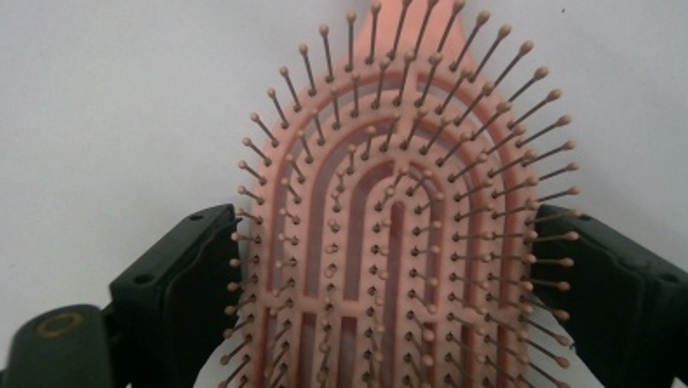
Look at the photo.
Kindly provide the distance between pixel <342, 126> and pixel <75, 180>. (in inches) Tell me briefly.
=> Approximately 3.3 in.
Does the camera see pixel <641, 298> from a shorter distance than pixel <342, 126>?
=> yes
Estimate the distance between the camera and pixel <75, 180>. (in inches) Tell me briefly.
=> Approximately 4.4 in.
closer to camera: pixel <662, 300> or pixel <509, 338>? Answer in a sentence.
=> Pixel <662, 300> is nearer the lens.
